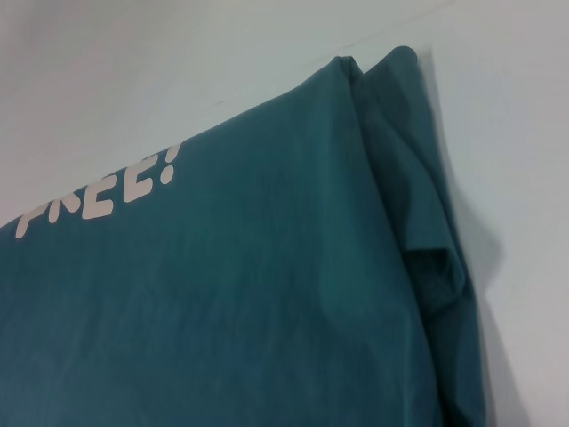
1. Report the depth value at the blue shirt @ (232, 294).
28.8 centimetres
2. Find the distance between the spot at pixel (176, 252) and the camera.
32.9 centimetres
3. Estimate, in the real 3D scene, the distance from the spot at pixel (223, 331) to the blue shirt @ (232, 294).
2.0 centimetres
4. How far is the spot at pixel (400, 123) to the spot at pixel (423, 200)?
5.8 centimetres
